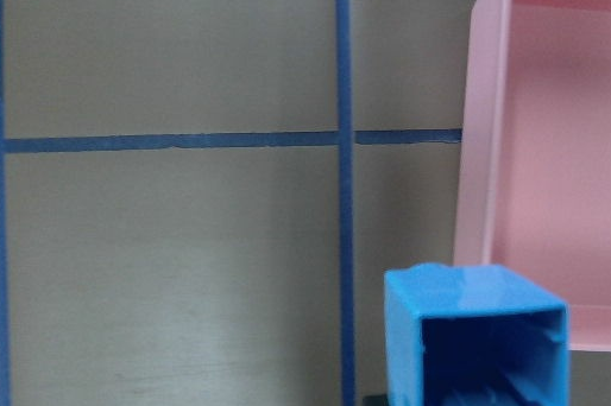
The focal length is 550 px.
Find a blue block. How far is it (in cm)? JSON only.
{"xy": [477, 337], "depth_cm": 16.9}
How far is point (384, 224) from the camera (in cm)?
40.4
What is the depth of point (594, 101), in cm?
41.2
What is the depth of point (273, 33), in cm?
39.5
